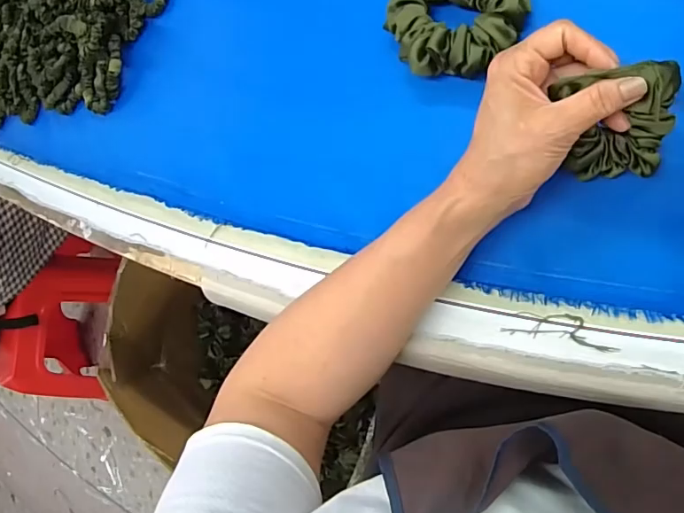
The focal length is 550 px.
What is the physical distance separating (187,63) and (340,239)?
0.844ft

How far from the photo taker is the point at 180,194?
48.4 centimetres

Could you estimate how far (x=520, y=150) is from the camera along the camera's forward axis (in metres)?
0.276

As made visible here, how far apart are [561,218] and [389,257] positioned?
11.8 centimetres

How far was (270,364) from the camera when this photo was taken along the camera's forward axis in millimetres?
365

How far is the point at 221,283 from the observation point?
18.02 inches

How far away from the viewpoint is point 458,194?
0.300 m

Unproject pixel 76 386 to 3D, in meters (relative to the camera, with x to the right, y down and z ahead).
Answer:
(-1.009, 0.489, 1.790)

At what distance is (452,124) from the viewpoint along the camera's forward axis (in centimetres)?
37.8

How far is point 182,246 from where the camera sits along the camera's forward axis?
477 mm

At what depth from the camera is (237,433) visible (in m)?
0.323

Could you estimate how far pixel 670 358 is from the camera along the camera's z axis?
30.4 cm

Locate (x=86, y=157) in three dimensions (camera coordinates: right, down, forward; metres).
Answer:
(-0.295, -0.091, 0.557)

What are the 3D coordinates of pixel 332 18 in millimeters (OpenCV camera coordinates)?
(-17, -200, 441)

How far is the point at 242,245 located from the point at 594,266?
272 mm
